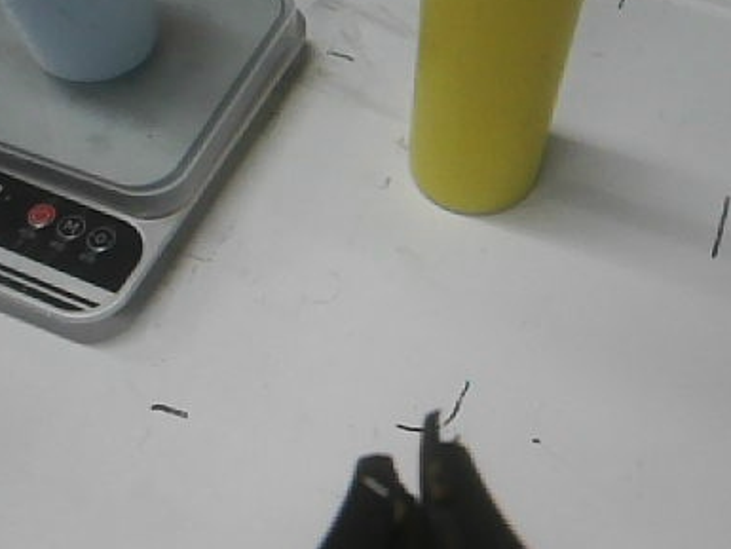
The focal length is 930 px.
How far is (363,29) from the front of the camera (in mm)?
509

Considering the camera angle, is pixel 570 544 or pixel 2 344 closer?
pixel 570 544

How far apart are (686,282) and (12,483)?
299mm

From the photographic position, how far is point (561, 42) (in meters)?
0.362

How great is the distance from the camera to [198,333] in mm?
404

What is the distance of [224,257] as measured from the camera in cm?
42.5

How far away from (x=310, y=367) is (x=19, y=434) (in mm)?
117

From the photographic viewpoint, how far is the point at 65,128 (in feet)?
1.358

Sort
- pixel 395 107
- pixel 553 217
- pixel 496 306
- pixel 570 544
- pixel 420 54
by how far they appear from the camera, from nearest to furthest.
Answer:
pixel 570 544, pixel 420 54, pixel 496 306, pixel 553 217, pixel 395 107

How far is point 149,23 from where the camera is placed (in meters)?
0.422

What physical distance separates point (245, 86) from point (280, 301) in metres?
0.101

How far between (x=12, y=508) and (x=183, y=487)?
0.063 meters

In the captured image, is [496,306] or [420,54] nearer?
[420,54]

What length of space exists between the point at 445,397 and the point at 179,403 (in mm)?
110

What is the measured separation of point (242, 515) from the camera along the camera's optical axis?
36.3 cm

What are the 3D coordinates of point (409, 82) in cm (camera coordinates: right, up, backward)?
(2.3, 10.0, -48.8)

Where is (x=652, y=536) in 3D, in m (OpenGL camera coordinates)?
(0.112, -0.102, -0.362)

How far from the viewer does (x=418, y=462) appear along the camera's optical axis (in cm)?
37.6

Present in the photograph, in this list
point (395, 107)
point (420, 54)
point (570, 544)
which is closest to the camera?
point (570, 544)

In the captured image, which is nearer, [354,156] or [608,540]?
[608,540]

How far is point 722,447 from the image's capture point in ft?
1.256

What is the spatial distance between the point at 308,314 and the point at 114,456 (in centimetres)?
9.9

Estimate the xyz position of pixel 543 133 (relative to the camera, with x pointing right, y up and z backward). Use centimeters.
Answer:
(8.0, 6.3, -41.7)
